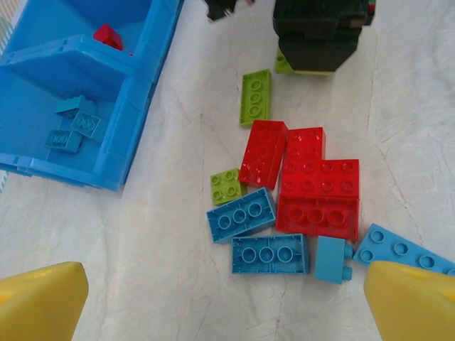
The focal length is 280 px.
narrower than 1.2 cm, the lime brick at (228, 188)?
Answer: no
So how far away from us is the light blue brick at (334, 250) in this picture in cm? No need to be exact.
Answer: approx. 20 cm
